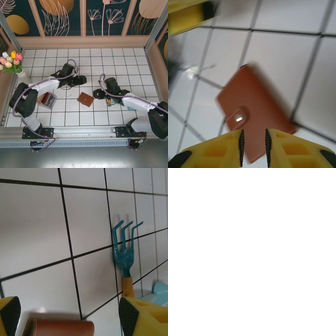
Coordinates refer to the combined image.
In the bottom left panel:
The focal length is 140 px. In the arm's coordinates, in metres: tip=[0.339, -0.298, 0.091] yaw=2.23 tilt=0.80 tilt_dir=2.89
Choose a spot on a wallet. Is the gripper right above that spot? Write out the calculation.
Wallet: at (59, 328)
Where the gripper would land: (23, 282)
Gap right in the picture ~ 0.038 m
Gap up in the picture ~ -0.059 m
Picture right, in the arm's axes = (cos(yaw), sin(yaw)) = (cos(2.23), sin(2.23)) = (-0.612, 0.790)
Picture up, in the arm's axes = (-sin(yaw), cos(yaw)) = (-0.790, -0.612)
Move = gap right * picture right + gap up * picture up = 0.038 * (-0.612, 0.790) + (-0.059) * (-0.790, -0.612) = (0.023, 0.066) m
Target = tip + move = (0.339, -0.298) + (0.023, 0.066) = (0.362, -0.232) m
Distance to move = sqrt(0.023**2 + 0.066**2) = 0.070 m
Lined up (within 0.02 m)? 0.070 >= 0.02, so no
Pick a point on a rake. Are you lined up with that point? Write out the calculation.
Rake: at (123, 253)
Where the gripper would land: (23, 282)
Gap right in the picture ~ 0.193 m
Gap up in the picture ~ 0.032 m
Picture right, in the arm's axes = (cos(yaw), sin(yaw)) = (cos(2.23), sin(2.23)) = (-0.612, 0.790)
Picture up, in the arm's axes = (-sin(yaw), cos(yaw)) = (-0.790, -0.612)
Move = gap right * picture right + gap up * picture up = 0.193 * (-0.612, 0.790) + 0.032 * (-0.790, -0.612) = (-0.143, 0.133) m
Target = tip + move = (0.339, -0.298) + (-0.143, 0.133) = (0.196, -0.165) m
Distance to move = sqrt((-0.143)**2 + 0.133**2) = 0.195 m
Lined up (within 0.02 m)? 0.195 >= 0.02, so no
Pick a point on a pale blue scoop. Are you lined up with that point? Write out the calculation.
Pale blue scoop: at (162, 290)
Where the gripper would land: (23, 282)
Gap right in the picture ~ 0.378 m
Gap up in the picture ~ -0.070 m
Picture right, in the arm's axes = (cos(yaw), sin(yaw)) = (cos(2.23), sin(2.23)) = (-0.612, 0.790)
Picture up, in the arm's axes = (-sin(yaw), cos(yaw)) = (-0.790, -0.612)
Move = gap right * picture right + gap up * picture up = 0.378 * (-0.612, 0.790) + (-0.070) * (-0.790, -0.612) = (-0.176, 0.341) m
Target = tip + move = (0.339, -0.298) + (-0.176, 0.341) = (0.163, 0.043) m
Distance to move = sqrt((-0.176)**2 + 0.341**2) = 0.384 m
Lined up (within 0.02 m)? 0.384 >= 0.02, so no
